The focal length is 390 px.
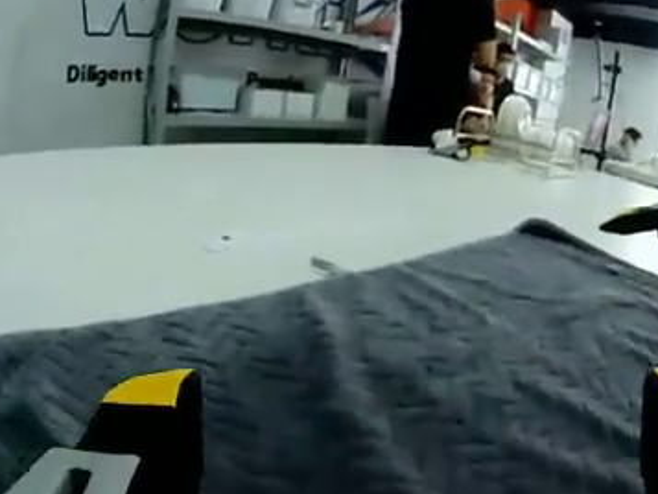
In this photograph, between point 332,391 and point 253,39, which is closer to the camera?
point 332,391

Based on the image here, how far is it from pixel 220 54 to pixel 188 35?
27.0cm

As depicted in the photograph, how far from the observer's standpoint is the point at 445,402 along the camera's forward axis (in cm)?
21.4

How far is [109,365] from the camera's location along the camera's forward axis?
21.0 centimetres

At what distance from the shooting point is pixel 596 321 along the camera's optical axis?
297 millimetres

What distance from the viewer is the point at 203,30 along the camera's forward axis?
223.0 centimetres

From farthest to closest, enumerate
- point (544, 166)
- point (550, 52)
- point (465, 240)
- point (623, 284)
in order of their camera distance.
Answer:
point (550, 52)
point (544, 166)
point (465, 240)
point (623, 284)

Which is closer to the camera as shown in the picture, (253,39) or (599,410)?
(599,410)

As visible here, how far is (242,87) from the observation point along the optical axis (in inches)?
93.38

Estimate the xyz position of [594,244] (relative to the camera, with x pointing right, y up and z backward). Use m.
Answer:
(0.428, -0.004, -0.535)

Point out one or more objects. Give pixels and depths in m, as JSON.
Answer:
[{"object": "white worktop", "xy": [137, 225], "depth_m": 0.431}]

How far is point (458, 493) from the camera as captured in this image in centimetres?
15.3

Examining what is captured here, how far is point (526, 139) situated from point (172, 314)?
1260mm

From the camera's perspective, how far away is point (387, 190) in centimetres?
69.8

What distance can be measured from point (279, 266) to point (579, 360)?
0.281 meters

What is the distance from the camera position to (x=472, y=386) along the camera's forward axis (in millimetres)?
228

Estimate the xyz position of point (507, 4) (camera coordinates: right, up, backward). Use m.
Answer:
(2.064, 2.981, -3.765)

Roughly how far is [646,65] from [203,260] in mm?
6409
